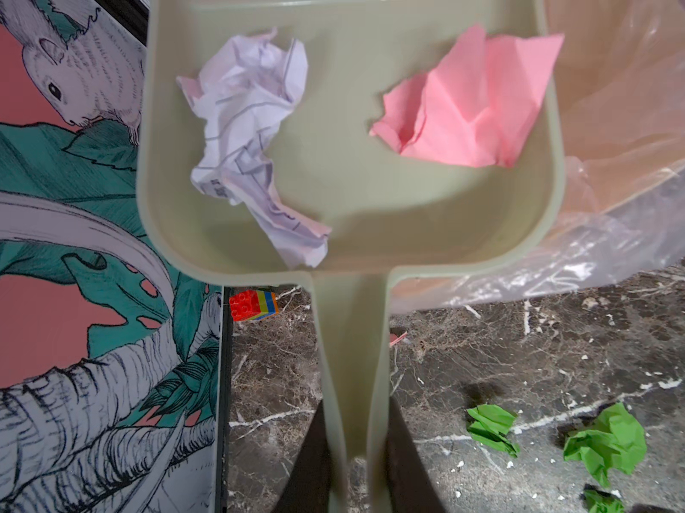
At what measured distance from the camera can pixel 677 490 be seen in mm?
284

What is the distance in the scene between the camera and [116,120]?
39.0 cm

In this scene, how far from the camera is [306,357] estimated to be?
43.0cm

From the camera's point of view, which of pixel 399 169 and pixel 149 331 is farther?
pixel 149 331

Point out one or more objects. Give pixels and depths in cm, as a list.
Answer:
- dustpan (355, 200): 10.5 cm
- pink scrap (466, 101): 9.5 cm
- white scrap (248, 128): 10.5 cm

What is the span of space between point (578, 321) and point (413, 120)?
0.36 meters

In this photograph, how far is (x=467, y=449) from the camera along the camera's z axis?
0.35 meters

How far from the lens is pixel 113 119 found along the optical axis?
0.39 m

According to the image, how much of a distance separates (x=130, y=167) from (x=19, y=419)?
0.28 m

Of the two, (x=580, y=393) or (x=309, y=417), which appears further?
(x=309, y=417)

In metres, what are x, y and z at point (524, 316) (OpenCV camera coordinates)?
(0.228, 0.069, 0.350)

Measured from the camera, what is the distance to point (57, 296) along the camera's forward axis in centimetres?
31.6

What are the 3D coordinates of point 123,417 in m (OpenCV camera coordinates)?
(-0.263, 0.181, 0.369)

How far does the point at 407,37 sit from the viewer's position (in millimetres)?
106

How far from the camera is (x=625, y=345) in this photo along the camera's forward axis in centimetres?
31.4

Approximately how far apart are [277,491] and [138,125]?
51.6cm

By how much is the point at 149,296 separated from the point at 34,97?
0.23 metres

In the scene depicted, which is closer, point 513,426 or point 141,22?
point 513,426
